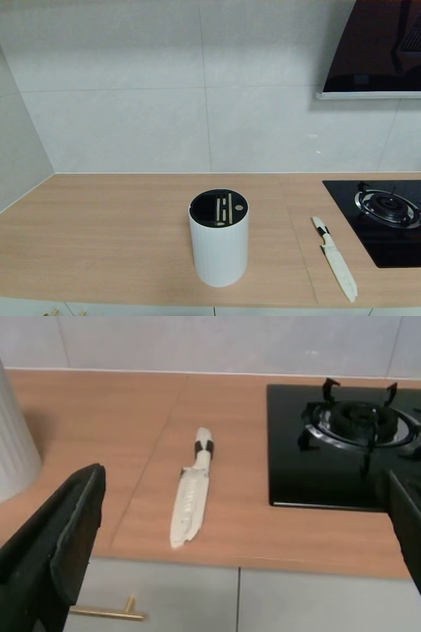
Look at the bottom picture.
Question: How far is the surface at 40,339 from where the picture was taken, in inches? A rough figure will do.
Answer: About 36 inches.

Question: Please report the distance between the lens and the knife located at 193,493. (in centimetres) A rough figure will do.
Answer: That's 45 centimetres.

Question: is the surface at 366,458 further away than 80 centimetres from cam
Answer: no

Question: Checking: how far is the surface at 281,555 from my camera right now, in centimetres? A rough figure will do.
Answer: Maybe 40 centimetres.

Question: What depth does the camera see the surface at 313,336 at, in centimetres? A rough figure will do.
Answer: The depth is 82 centimetres.

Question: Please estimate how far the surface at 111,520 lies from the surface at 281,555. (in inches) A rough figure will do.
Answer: About 8 inches, straight-line.

